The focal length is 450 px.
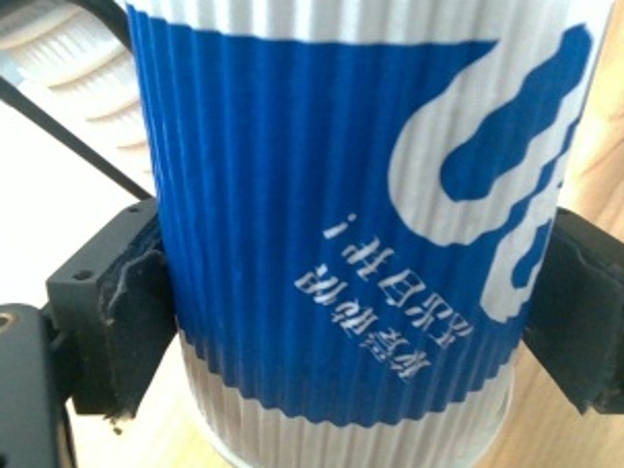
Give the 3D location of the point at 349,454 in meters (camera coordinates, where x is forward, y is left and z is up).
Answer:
(0.068, -0.006, -0.033)

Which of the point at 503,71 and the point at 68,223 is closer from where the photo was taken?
the point at 503,71

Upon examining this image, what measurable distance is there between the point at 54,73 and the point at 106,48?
0.069ft

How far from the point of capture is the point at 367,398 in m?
0.063

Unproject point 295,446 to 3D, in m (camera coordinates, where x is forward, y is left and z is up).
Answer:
(0.069, 0.003, -0.033)

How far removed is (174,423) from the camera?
0.583ft

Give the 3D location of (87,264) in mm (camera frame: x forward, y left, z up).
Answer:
(72, 36, -5)

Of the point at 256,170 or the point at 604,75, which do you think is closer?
the point at 256,170

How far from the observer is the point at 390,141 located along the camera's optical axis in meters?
0.045

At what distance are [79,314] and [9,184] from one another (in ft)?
1.155

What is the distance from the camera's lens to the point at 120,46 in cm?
12.9

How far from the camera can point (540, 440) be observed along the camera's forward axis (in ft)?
0.411

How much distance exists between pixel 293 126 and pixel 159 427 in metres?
0.171

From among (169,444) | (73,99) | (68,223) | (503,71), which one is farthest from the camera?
(68,223)

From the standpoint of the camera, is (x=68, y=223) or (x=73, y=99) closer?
(x=73, y=99)

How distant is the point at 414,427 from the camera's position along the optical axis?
0.066 meters

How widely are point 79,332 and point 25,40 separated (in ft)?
0.339

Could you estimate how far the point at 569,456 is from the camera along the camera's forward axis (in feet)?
0.397

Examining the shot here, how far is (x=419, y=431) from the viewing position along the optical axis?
0.067 m

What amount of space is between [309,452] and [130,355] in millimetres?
33

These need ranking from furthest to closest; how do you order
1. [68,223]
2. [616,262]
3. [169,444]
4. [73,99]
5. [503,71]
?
[68,223] → [169,444] → [73,99] → [616,262] → [503,71]

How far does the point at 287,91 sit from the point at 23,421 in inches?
1.78

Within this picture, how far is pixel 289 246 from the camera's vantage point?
5.2 centimetres
